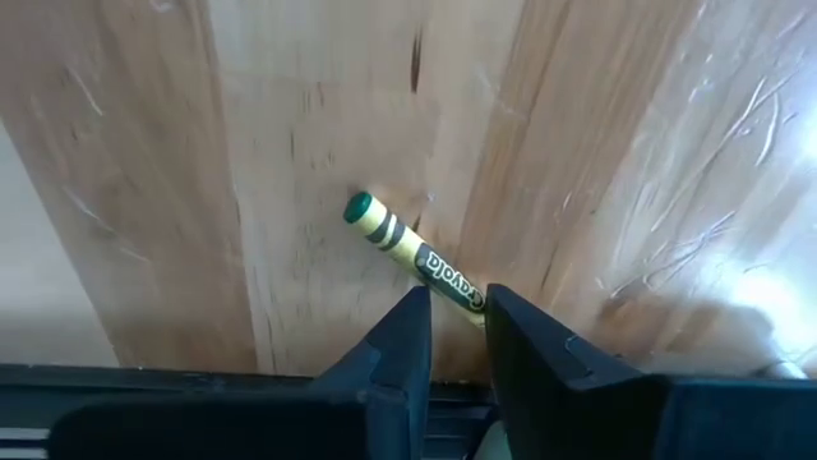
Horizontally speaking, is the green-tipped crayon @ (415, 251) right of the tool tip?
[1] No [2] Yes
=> 1
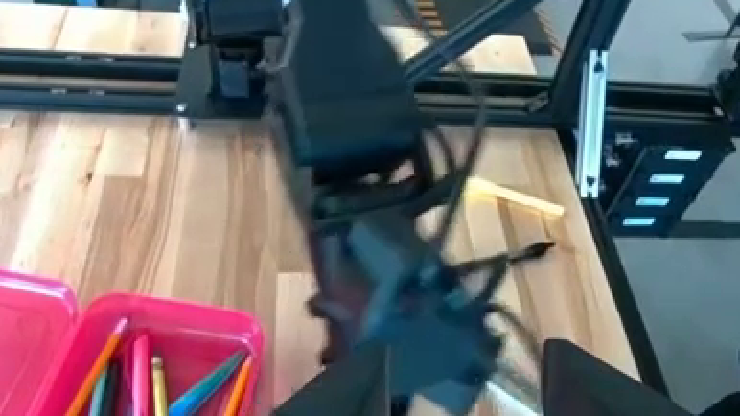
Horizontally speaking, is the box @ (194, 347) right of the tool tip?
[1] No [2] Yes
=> 1
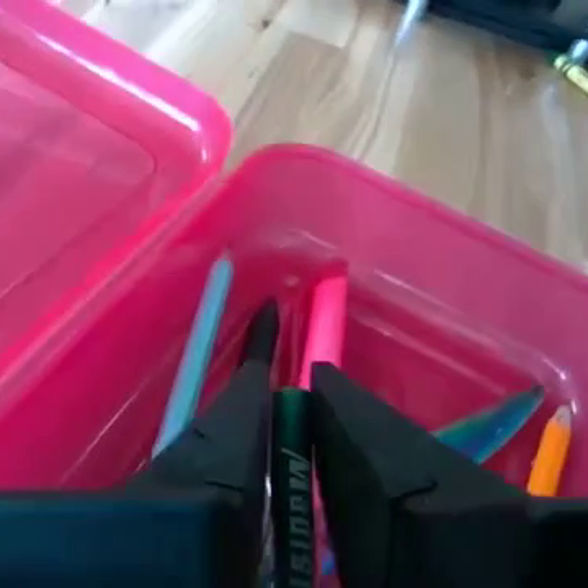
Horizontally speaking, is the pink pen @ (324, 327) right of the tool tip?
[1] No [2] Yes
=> 2
